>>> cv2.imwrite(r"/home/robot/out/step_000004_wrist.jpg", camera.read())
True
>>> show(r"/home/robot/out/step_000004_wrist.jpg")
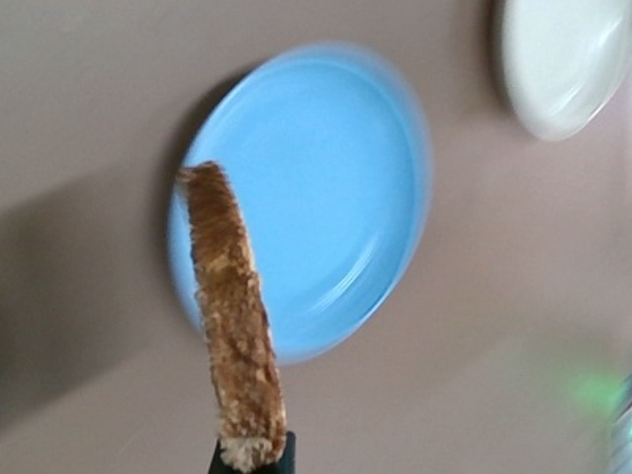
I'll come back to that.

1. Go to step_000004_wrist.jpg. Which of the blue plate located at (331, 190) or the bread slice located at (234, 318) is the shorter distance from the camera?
bread slice
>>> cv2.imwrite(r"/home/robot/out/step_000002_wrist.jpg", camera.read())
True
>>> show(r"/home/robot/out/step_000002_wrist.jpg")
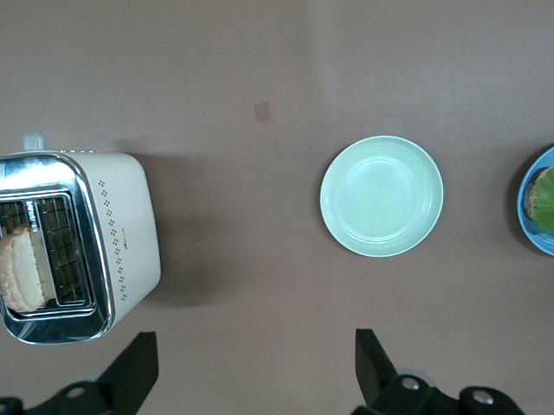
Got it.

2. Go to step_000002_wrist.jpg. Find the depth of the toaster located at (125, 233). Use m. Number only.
0.47
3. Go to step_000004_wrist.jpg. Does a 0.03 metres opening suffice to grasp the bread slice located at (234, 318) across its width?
yes
